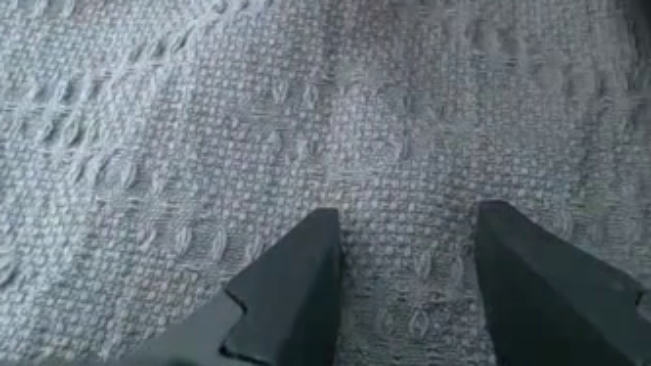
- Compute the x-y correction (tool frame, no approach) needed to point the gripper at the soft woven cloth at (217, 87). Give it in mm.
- Correction is 36 millimetres to the left and 24 millimetres up.
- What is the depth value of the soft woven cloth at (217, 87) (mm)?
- About 115 millimetres.
